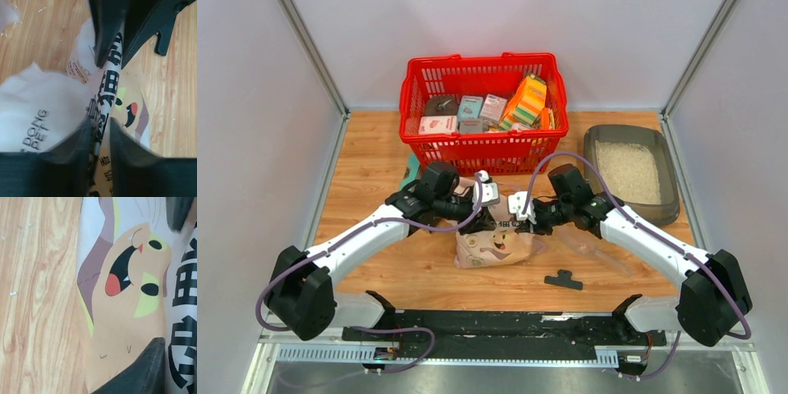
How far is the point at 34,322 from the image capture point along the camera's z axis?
282mm

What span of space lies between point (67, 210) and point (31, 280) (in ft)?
0.229

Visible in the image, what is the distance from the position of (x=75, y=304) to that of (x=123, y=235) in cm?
11.6

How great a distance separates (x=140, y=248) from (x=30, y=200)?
0.526 feet

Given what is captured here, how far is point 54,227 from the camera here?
29.2cm

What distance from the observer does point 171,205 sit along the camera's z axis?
12.1cm

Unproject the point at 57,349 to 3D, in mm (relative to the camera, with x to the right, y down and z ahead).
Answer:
(-33, 47, 278)

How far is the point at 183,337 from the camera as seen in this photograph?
11.0cm

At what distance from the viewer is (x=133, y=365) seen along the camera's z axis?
107 mm

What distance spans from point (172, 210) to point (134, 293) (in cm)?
6.0

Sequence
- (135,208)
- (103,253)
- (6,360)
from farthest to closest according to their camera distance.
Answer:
(6,360), (103,253), (135,208)

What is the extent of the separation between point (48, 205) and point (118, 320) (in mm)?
159

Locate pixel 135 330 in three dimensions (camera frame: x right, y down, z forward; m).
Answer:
(0.021, 0.019, 0.167)

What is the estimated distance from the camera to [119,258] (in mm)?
180

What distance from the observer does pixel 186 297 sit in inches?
4.46

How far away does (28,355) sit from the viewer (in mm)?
279

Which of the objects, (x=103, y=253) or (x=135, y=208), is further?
(x=103, y=253)

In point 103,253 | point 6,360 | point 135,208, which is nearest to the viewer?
point 135,208

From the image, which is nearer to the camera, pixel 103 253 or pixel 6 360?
pixel 103 253

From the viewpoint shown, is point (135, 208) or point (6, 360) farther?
point (6, 360)

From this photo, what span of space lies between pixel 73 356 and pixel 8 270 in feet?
0.301

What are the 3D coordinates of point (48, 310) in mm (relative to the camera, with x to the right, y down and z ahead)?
(-40, 14, 283)

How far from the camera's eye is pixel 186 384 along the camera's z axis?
106 mm
